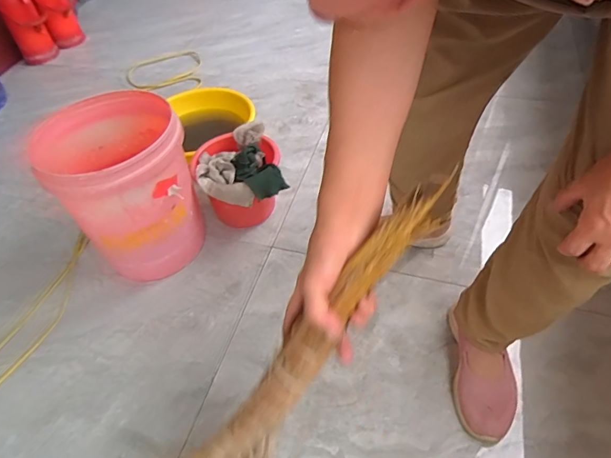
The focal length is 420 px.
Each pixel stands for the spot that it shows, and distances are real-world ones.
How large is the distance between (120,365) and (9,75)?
166.5cm

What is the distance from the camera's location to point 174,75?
182.1 centimetres

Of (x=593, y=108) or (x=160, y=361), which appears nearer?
(x=593, y=108)

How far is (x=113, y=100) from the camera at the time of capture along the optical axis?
0.961m

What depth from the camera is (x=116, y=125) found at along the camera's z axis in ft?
3.243

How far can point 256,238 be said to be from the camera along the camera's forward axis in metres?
1.119

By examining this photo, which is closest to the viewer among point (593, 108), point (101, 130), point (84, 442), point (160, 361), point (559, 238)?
point (593, 108)

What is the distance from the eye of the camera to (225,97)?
55.86 inches

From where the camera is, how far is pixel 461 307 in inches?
31.78

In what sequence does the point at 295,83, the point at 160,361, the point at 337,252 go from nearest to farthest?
the point at 337,252, the point at 160,361, the point at 295,83

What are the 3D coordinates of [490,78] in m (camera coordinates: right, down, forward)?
(0.259, -0.213, 0.613)

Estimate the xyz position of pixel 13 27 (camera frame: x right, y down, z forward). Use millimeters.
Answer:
(-1333, -921, 1813)

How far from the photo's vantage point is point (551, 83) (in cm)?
158.1

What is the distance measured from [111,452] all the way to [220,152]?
0.705 meters

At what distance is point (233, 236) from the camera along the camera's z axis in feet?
3.760

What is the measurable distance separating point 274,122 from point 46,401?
108.7 centimetres

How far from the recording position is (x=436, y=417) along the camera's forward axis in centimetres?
80.4

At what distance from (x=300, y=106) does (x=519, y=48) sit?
108.5 cm

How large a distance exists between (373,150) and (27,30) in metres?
2.060

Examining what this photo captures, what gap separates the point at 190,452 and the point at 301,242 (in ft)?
1.797

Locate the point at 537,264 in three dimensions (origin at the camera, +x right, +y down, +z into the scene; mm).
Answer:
(335, 51, 636)

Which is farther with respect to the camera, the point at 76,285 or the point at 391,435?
the point at 76,285

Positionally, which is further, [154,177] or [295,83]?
[295,83]
